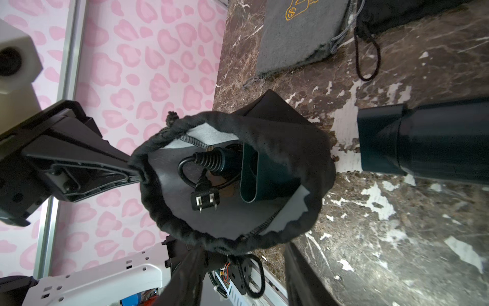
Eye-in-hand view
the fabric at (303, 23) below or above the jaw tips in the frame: Above.
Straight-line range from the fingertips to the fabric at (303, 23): 378 millimetres.
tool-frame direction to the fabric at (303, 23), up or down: Up.
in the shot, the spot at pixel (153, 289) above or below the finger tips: Below.
